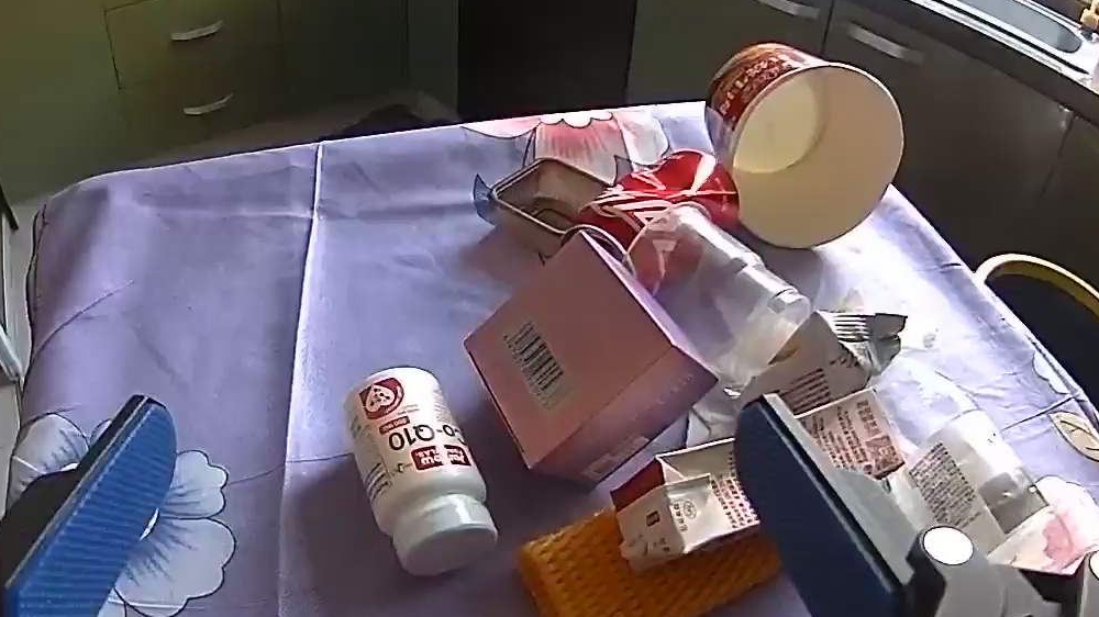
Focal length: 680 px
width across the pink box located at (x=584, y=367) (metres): 0.079
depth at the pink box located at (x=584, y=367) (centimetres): 26.3
